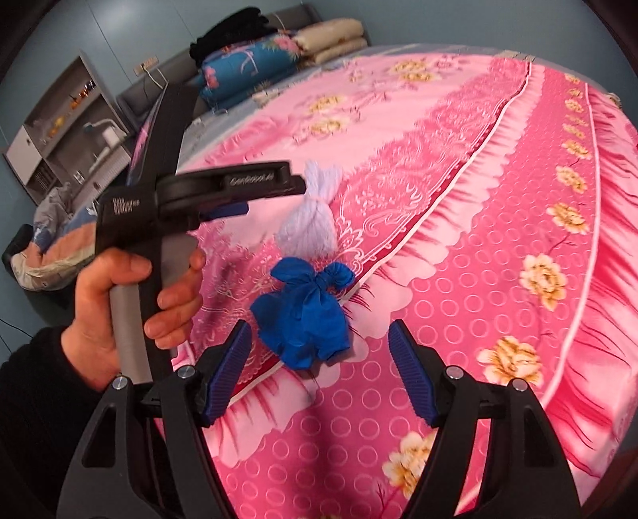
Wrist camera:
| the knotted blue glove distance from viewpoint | 16.3 cm |
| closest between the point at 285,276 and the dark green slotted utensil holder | no dark green slotted utensil holder visible |
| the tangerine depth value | not found |
